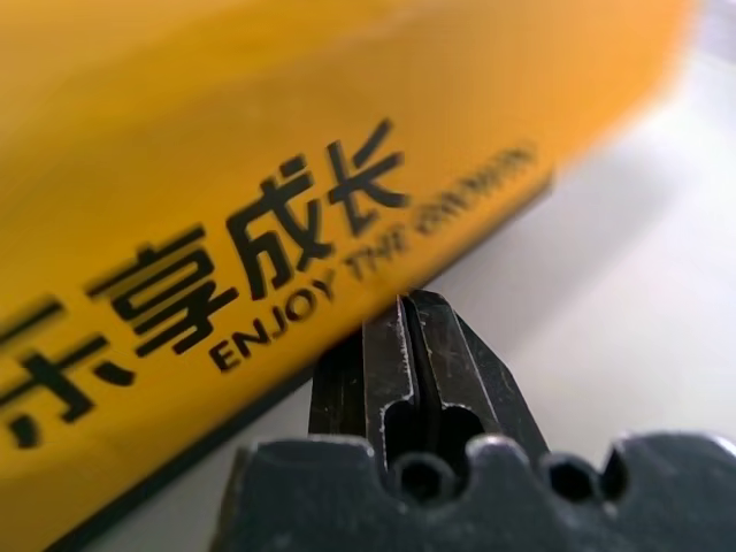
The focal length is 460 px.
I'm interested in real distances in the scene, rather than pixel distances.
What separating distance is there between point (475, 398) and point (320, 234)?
0.032 metres

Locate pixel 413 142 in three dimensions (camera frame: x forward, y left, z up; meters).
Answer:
(0.069, -0.008, 0.020)

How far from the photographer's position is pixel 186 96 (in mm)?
60

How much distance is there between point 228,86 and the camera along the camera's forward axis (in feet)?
0.204

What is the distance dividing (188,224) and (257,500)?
1.48 inches

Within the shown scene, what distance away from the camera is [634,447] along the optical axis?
0.164 ft

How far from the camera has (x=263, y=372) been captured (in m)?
0.072

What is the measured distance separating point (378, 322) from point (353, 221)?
0.017 meters

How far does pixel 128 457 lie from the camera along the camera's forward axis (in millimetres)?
69

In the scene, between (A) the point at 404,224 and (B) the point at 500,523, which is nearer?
(B) the point at 500,523

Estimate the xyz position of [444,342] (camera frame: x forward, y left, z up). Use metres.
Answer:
(0.070, -0.013, -0.010)

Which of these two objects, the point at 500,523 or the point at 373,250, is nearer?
the point at 500,523

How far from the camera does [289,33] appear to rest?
0.207 feet

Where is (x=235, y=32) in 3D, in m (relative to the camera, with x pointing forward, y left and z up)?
(0.060, 0.017, 0.032)

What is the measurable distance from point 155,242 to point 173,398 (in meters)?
0.023

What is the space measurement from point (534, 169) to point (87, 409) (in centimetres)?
8.5

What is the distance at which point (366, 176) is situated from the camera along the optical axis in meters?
0.067

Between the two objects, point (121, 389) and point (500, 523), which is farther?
point (121, 389)

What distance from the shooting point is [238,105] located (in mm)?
63

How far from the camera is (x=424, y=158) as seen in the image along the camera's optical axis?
71 mm

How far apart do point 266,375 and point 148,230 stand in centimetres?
2.8
